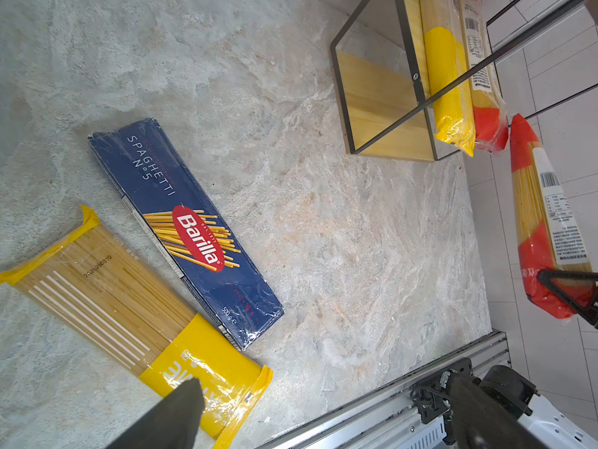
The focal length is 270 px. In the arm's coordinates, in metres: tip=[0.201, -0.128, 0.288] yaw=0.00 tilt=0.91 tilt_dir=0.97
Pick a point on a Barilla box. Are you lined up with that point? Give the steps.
Barilla box: pixel (166, 199)
Where the gripper would land if lowered vertically: (194, 330)
Gap right in the image ≈ -0.045 m
Gap up in the image ≈ 0.133 m
Image right, in the arm's axes = (cos(yaw), sin(yaw)) = (cos(0.00), sin(0.00)) = (1.000, 0.000)
Image up, in the arm's axes = (-sin(yaw), cos(yaw)) = (0.000, 1.000)
Move = gap right × image right + gap up × image up = -0.045 × (1.000, 0.000) + 0.133 × (0.000, 1.000) = (-0.045, 0.133) m
Target = tip + move = (0.201, -0.128) + (-0.045, 0.133) = (0.156, 0.005) m
Distance to move = √((-0.045)² + 0.133²) = 0.140 m
Lined up (within 0.02 m)? 0.140 ≥ 0.02, so no
